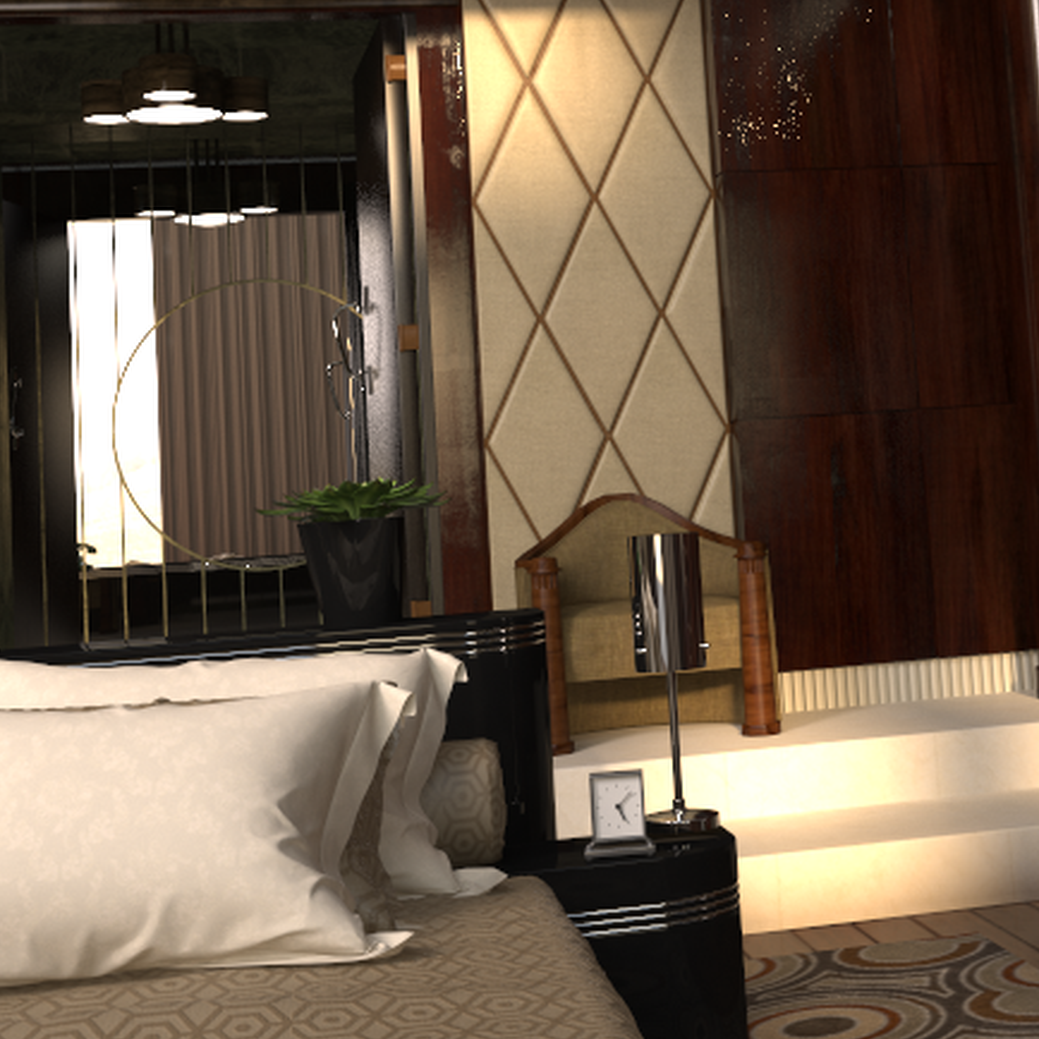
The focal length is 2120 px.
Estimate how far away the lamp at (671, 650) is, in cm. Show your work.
Edge pixels: (661, 532), (684, 830)
Actual size ~ 39.8 cm
Apparent size = sqrt((684 - 661)**2 + (830 - 532)**2) = 299 px
Distance = focal length * actual size / apparent size = 2120 * 39.8 / 299 = 282.2 cm
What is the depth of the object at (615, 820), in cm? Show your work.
Edge pixels: (619, 770), (619, 858)
Actual size ~ 11.1 cm
Apparent size = 858 - 770 = 88 px
Distance = focal length * actual size / apparent size = 2120 * 11.1 / 88 = 267.4 cm
